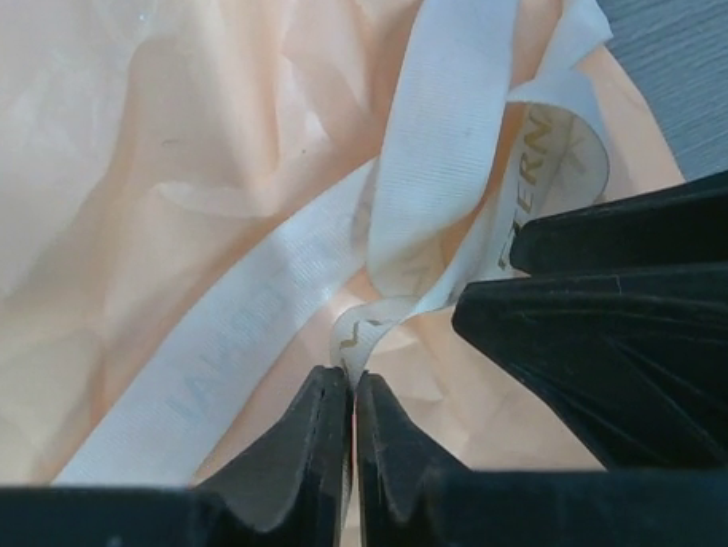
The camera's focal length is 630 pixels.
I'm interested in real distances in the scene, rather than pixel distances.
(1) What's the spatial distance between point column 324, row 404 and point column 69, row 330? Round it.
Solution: 3in
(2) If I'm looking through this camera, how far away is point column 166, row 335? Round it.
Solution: 6in
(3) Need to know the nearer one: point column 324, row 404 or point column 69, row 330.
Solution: point column 324, row 404
